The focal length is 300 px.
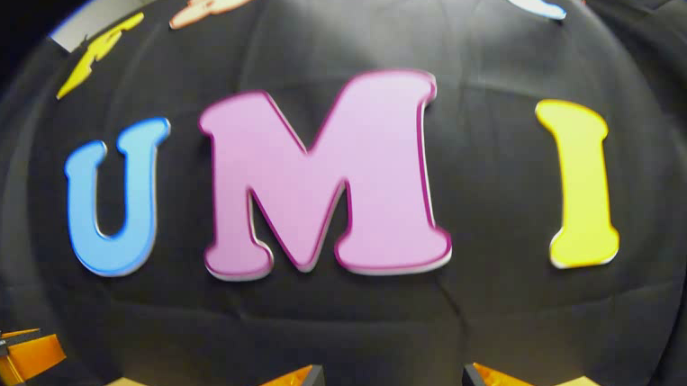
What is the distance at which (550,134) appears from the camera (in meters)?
0.36

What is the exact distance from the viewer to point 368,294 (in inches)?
14.04

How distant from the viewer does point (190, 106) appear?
43.9 centimetres

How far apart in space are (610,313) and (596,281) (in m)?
0.10

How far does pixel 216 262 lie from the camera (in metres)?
0.39

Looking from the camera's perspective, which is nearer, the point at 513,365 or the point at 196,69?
the point at 513,365

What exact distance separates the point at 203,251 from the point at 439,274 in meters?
0.34

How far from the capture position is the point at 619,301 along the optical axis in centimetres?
30.9

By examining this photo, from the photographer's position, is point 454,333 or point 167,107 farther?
point 167,107

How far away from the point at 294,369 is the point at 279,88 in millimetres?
490

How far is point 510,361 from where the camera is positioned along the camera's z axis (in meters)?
0.33

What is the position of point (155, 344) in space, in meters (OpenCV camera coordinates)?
(-0.378, 0.290, 0.388)

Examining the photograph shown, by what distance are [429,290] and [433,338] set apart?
0.285 feet

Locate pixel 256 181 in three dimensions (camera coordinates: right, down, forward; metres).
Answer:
(-0.122, -0.022, 0.392)

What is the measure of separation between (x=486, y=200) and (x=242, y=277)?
14.24 inches

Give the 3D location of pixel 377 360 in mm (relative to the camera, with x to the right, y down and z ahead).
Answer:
(43, 271, 347)

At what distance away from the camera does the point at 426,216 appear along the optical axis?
35.9 centimetres

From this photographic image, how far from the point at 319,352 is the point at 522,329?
1.042 ft

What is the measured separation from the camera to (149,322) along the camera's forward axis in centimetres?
39.1

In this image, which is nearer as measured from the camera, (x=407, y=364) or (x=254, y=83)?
(x=407, y=364)

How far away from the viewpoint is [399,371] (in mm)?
343
